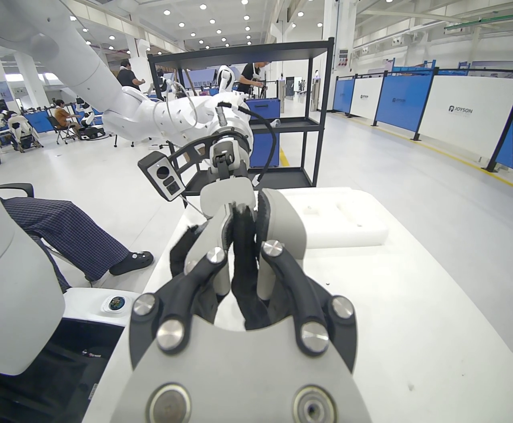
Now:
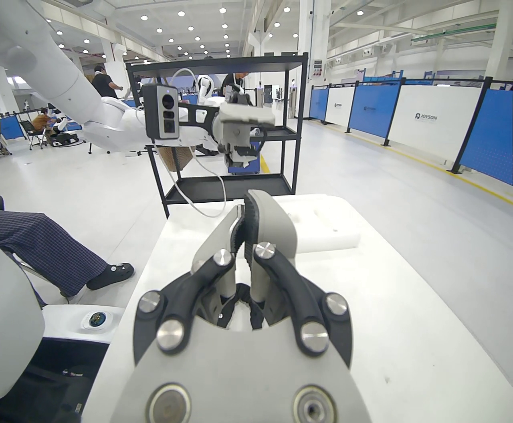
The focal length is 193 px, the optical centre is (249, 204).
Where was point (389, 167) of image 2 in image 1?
[418, 163]
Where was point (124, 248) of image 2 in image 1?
[145, 237]
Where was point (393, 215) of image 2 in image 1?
[421, 214]
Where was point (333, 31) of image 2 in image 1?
[360, 19]
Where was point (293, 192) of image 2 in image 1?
[314, 185]
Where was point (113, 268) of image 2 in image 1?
[134, 256]
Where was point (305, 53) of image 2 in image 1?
[331, 38]
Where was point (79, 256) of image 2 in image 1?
[103, 243]
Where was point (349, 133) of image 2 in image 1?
[376, 126]
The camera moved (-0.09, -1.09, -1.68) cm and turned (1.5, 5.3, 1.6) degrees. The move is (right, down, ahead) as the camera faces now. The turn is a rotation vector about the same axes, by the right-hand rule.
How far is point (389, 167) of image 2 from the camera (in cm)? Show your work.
Match in image 1: (418, 163)
Lens distortion: too large to triangulate
Depth ≈ 248.1 cm
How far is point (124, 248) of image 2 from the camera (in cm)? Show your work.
Match in image 1: (145, 237)
Lens distortion: small
Without the rotation = (145, 237) rotated by (-1.5, -5.3, -1.6) degrees = (121, 248)
Parallax in x = 121 - 124 = -3 px, too small to triangulate
Depth ≈ 121.8 cm
